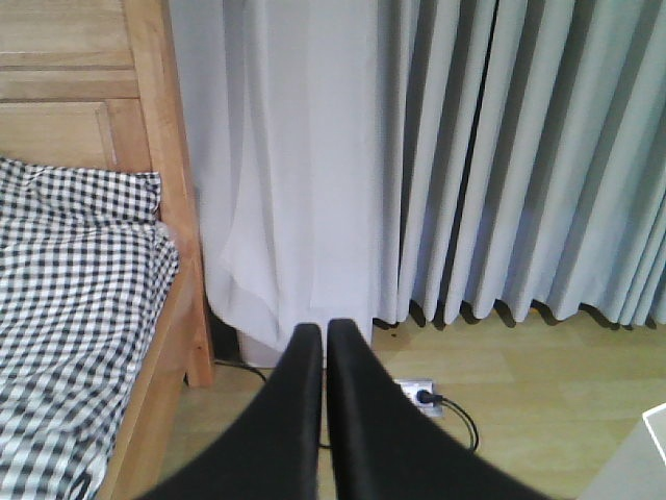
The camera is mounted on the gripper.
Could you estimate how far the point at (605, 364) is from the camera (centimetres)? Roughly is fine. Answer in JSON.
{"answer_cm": 144}
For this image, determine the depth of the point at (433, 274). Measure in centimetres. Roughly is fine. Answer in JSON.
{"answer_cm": 144}
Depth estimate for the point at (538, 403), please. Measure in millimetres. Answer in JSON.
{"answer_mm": 1313}
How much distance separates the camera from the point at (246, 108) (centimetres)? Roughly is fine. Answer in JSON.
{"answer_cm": 109}
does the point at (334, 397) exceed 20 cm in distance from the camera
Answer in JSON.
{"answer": false}
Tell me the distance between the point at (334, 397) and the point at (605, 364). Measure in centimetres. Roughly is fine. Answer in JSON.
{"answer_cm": 158}
